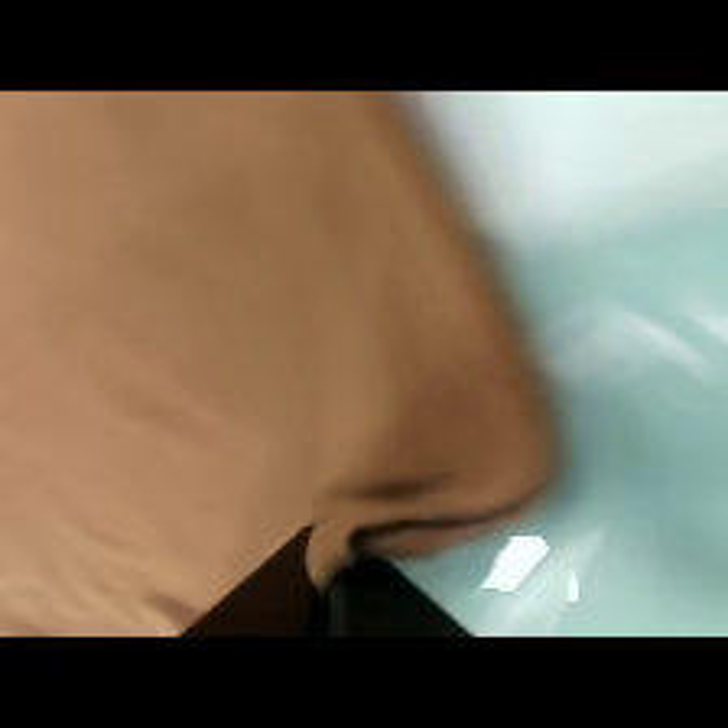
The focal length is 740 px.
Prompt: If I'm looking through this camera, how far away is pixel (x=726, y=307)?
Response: 11.6 cm

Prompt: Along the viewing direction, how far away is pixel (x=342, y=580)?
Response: 16.5 cm

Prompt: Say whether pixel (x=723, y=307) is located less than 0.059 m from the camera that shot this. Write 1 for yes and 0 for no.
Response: 0

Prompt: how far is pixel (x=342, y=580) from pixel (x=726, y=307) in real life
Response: 9.3 cm

